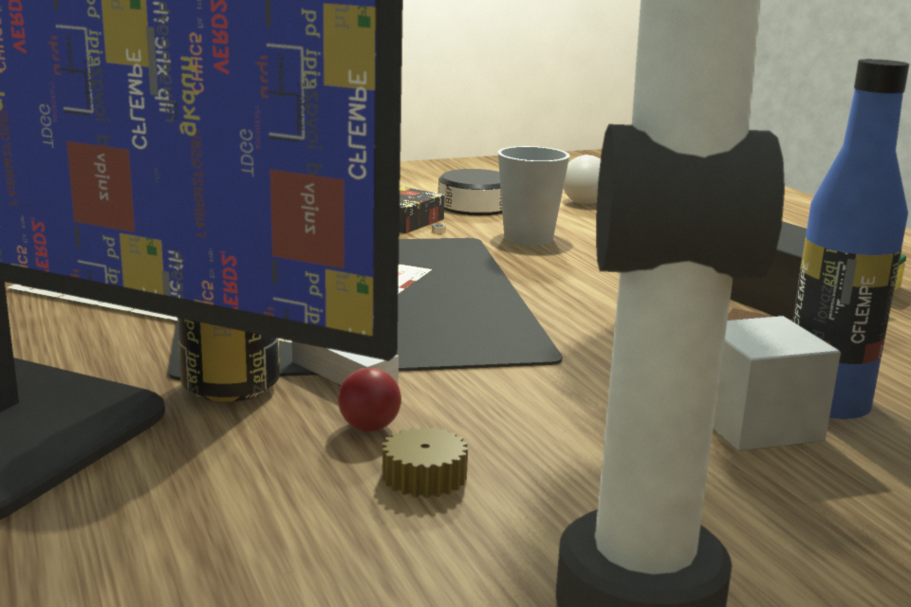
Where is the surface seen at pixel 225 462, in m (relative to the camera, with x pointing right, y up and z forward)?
(-0.136, -0.094, 0.621)

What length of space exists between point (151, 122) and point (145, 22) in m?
0.05

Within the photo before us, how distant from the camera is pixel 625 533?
0.47m

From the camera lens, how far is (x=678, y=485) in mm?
454

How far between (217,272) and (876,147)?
41.1cm

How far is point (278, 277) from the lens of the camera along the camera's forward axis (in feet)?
1.67

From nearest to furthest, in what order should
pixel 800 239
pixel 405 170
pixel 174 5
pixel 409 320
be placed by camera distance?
pixel 174 5
pixel 409 320
pixel 800 239
pixel 405 170

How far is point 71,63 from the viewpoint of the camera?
52.1 cm

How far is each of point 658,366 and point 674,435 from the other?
32mm

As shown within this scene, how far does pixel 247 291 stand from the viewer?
521 millimetres

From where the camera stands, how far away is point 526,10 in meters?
1.41

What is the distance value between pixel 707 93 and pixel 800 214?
2.826ft

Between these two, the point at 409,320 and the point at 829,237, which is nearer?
the point at 829,237

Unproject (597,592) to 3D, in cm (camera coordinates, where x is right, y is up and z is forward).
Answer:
(6.2, -12.7, 46.3)

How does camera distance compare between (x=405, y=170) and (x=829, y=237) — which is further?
(x=405, y=170)

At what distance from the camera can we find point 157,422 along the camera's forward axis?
2.184ft

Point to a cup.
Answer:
(531, 193)

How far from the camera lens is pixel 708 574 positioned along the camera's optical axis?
0.47m

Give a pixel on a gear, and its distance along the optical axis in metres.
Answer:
(424, 462), 0.588 metres
